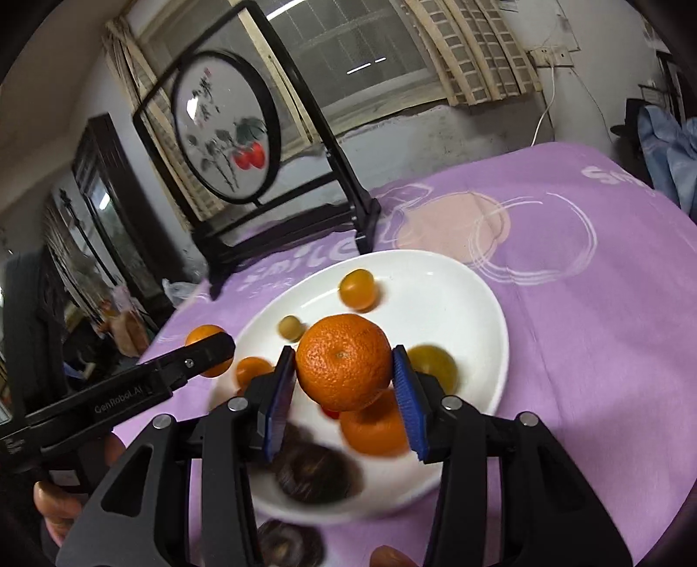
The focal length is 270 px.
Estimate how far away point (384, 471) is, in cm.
13.2
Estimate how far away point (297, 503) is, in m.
0.114
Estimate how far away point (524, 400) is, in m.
0.130
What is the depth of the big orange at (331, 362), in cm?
11.4
